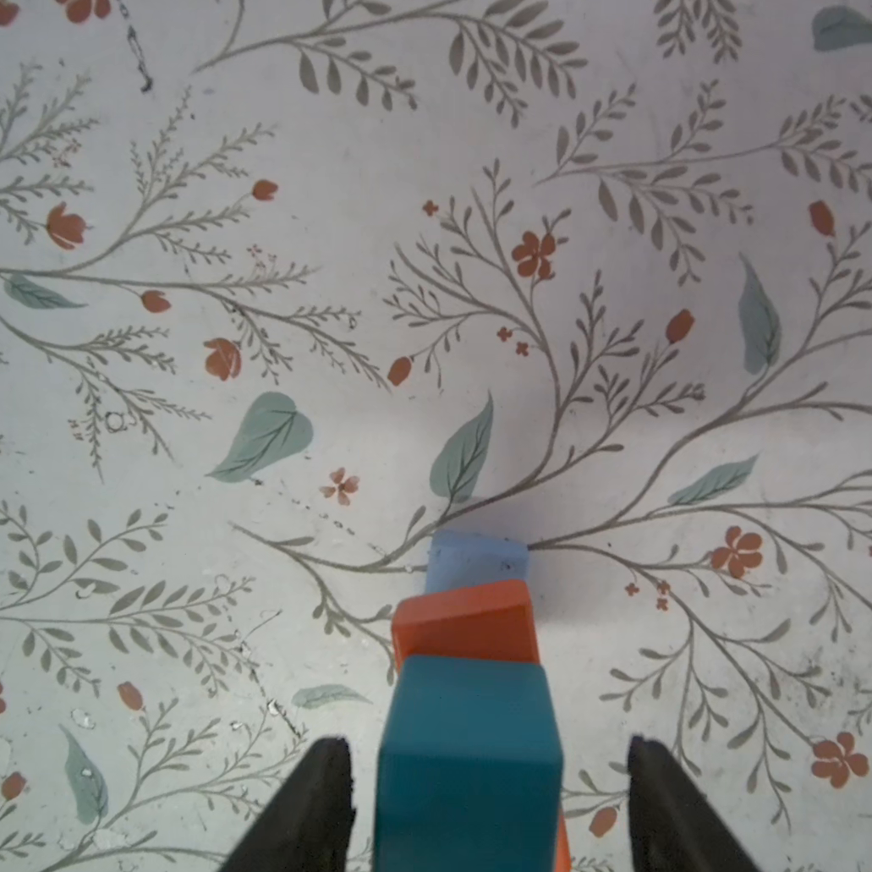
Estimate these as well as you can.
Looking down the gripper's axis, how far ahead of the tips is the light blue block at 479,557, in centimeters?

approximately 7.0 centimeters

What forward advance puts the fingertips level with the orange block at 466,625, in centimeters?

approximately 2.7 centimeters

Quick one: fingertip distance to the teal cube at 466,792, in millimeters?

approximately 9 millimeters

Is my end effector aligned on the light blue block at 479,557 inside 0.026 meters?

yep

